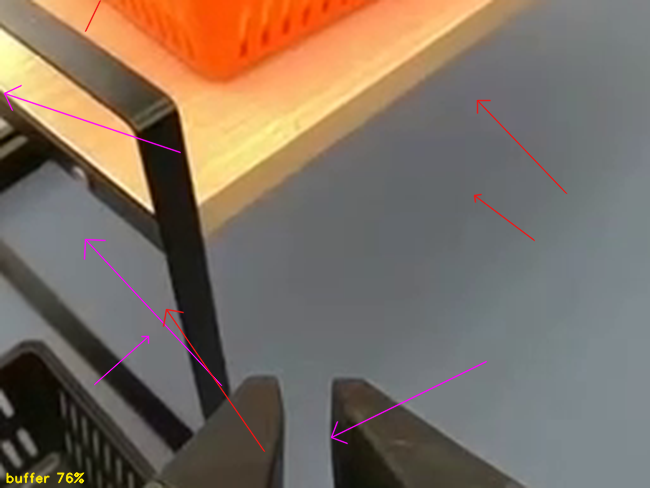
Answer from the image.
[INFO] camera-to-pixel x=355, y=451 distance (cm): 9.0
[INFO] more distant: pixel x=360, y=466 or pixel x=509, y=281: pixel x=509, y=281
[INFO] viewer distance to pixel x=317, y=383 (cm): 32.8
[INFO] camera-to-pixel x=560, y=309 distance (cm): 35.5
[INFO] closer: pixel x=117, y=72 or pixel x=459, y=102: pixel x=117, y=72
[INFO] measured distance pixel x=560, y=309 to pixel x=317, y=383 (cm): 10.8
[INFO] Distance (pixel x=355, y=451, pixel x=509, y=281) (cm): 28.5
